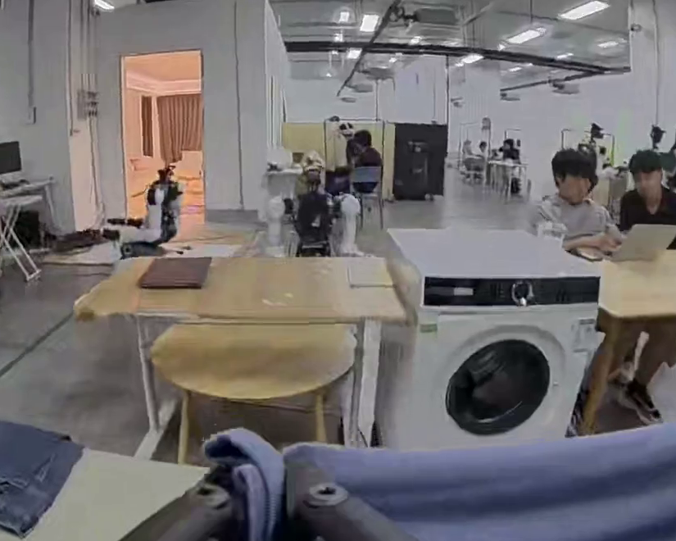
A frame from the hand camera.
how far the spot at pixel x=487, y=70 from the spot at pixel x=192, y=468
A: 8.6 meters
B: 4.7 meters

A

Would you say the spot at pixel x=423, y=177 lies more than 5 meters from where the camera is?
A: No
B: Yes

B

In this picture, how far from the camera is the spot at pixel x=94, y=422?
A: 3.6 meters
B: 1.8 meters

B

